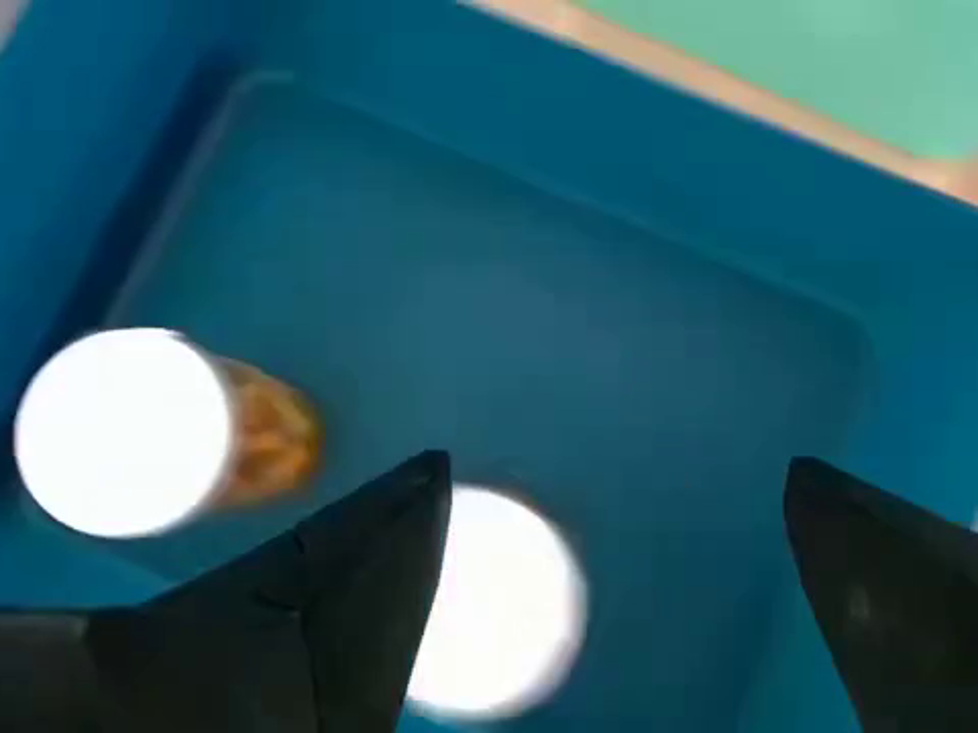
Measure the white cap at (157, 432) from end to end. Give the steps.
True size: about 4.4 cm
Opposite edges: (15, 432), (235, 432)
Size in pixels = 235 - 15 = 220 px
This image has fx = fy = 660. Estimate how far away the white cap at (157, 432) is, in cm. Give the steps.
Depth = focal length * true size / size in pixels = 660 * 4.4 / 220 = 13.2 cm
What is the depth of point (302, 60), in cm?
21.0
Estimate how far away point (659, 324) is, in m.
0.209
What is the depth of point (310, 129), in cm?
21.7
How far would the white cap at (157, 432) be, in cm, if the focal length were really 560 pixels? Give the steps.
Depth = focal length * true size / size in pixels = 560 * 4.4 / 220 = 11.2 cm
